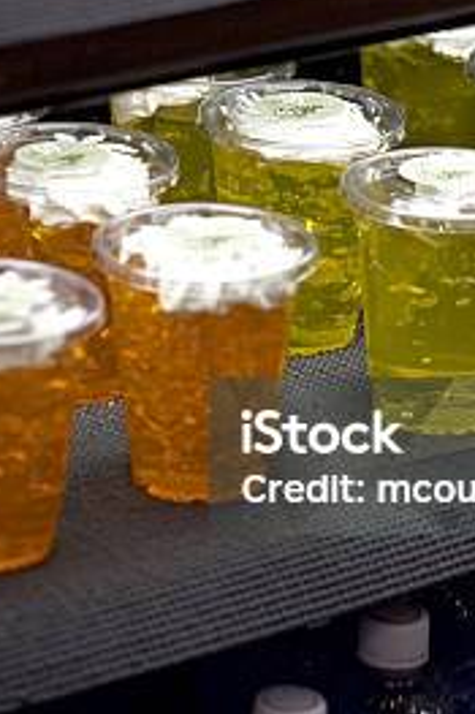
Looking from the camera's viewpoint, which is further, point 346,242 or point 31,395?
point 346,242

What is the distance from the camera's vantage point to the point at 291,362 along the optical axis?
320cm

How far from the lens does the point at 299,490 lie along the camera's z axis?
2957mm

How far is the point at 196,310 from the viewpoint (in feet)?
9.27

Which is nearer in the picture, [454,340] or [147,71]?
[147,71]

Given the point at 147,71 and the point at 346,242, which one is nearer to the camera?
the point at 147,71

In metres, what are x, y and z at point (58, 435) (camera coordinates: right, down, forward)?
(-0.11, 0.05, 2.74)

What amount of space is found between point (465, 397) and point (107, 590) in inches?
15.9

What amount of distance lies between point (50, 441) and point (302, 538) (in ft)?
0.78

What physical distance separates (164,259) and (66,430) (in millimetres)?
147

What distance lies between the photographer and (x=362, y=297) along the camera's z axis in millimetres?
3173

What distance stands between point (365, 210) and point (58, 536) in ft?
1.09

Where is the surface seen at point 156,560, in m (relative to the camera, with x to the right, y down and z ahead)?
(-0.05, 0.13, 2.83)

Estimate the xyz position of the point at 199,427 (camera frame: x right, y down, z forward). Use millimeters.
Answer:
(-25, 47, 2886)

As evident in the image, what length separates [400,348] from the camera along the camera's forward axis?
3.05 meters

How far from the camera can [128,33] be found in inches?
96.5

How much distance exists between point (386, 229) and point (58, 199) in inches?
9.0

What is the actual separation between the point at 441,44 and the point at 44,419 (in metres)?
0.90

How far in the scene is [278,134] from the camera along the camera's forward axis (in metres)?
3.16

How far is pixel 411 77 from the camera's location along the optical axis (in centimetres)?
355

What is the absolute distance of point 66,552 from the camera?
9.30ft
